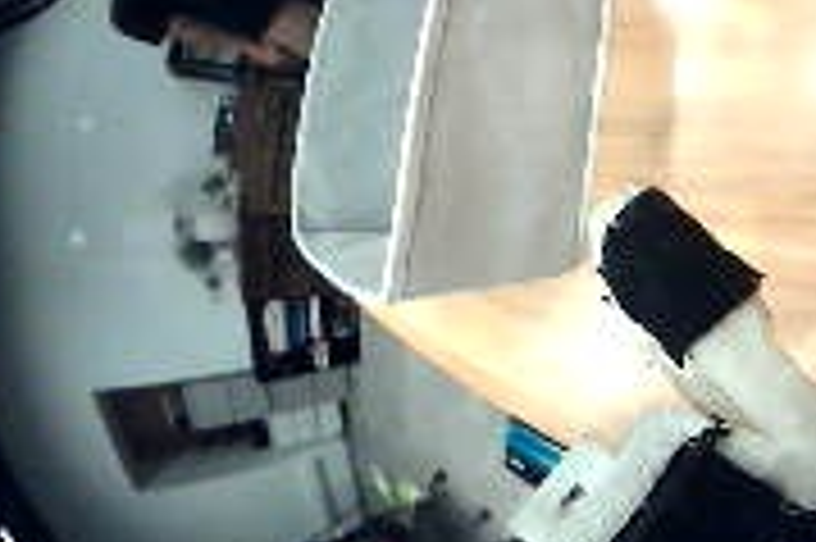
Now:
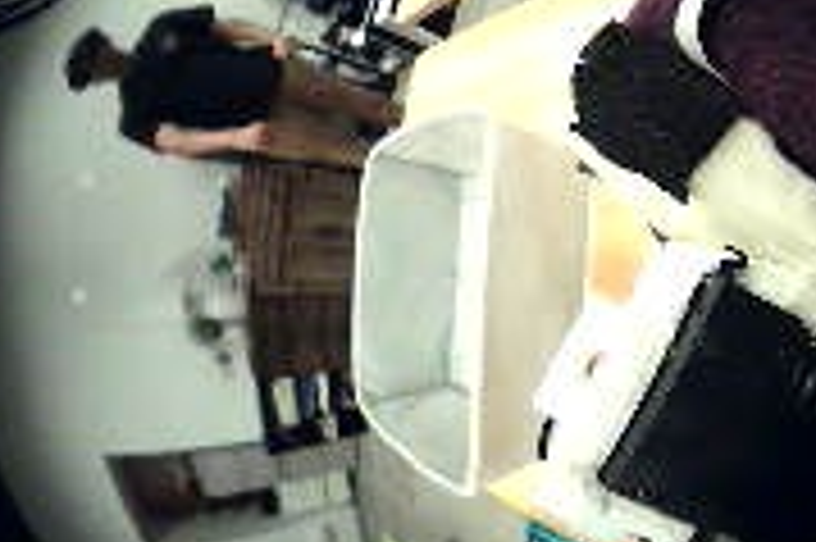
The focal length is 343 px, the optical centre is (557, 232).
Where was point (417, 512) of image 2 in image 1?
[406, 443]
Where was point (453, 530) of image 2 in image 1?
[441, 461]
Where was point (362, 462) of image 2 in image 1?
[354, 393]
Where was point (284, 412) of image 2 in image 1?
[275, 338]
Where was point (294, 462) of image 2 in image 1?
[284, 391]
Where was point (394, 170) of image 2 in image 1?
out of view
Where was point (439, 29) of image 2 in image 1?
out of view
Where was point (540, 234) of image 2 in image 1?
out of view
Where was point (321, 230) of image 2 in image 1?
hidden
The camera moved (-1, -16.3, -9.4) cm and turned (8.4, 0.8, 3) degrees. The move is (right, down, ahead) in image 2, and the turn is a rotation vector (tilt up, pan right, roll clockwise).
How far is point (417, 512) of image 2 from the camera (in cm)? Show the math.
In image 1: (406, 443)
Lens distortion: too large to triangulate
Estimated depth ≈ 186.3 cm
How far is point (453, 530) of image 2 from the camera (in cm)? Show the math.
In image 1: (441, 461)
Lens distortion: too large to triangulate
Estimated depth ≈ 163.7 cm
